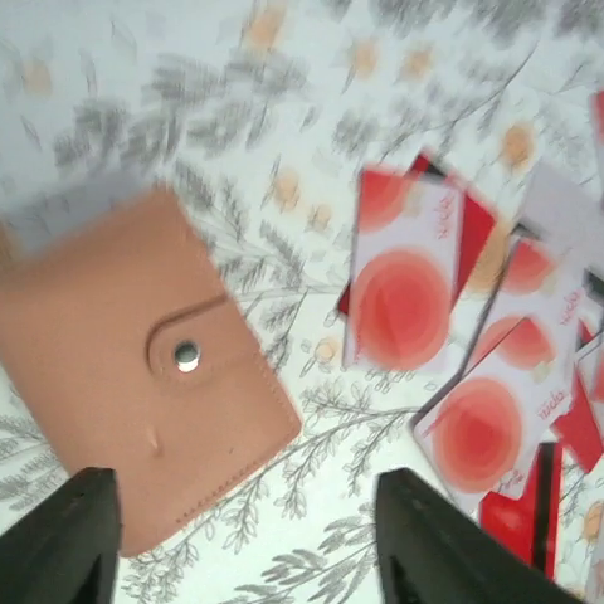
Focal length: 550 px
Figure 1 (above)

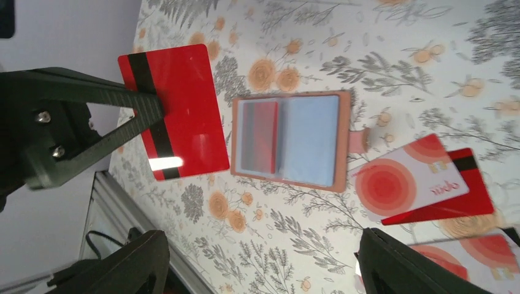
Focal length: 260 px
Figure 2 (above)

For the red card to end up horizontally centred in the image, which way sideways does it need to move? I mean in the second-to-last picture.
left

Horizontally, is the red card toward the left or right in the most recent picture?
left

